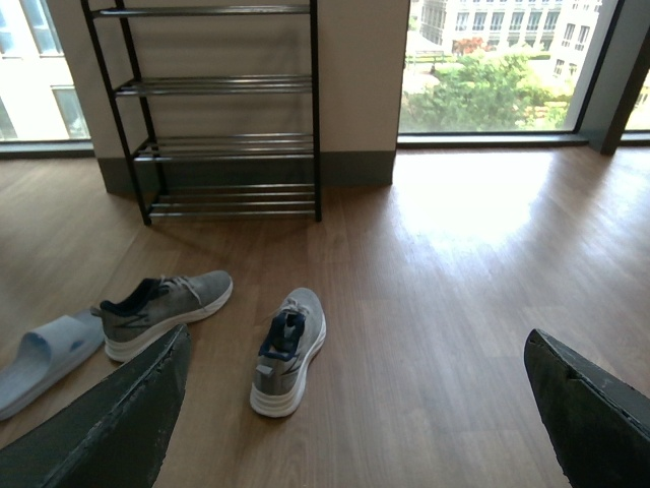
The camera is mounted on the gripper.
Question: What is the depth value of the point at x=607, y=59?
Answer: approx. 154.6 centimetres

Question: Estimate how far from the lens the point at x=41, y=179 is.
Answer: approx. 139.0 centimetres

Question: The point at x=151, y=288 is how far from the camera?
Answer: approx. 75.2 centimetres

Question: how far away is the point at x=41, y=179 from the point at x=627, y=462
Answer: approx. 170.2 centimetres

Question: Give me the depth of the point at x=26, y=403.
Answer: approx. 65.6 centimetres

Question: Depth estimate for the point at x=394, y=343, please.
Answer: approx. 77.2 centimetres

